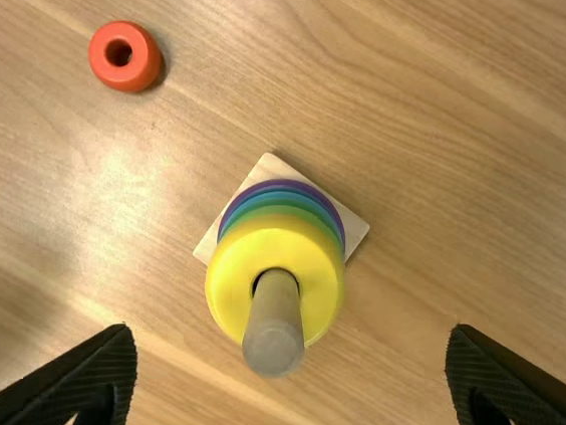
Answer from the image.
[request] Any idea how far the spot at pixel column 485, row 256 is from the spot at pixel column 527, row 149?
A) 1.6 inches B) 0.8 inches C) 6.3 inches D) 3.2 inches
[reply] D) 3.2 inches
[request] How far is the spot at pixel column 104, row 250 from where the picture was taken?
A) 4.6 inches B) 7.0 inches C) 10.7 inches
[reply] C) 10.7 inches
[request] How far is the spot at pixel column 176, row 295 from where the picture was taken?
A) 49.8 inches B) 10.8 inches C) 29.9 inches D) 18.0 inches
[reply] B) 10.8 inches
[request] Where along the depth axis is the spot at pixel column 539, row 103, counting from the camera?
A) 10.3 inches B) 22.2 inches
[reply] A) 10.3 inches
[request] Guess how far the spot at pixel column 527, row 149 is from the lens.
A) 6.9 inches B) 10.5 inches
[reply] B) 10.5 inches
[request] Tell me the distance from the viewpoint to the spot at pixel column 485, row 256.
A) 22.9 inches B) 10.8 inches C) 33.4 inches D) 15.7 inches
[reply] B) 10.8 inches
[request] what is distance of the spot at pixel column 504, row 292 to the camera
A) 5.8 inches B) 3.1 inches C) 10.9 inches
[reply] C) 10.9 inches
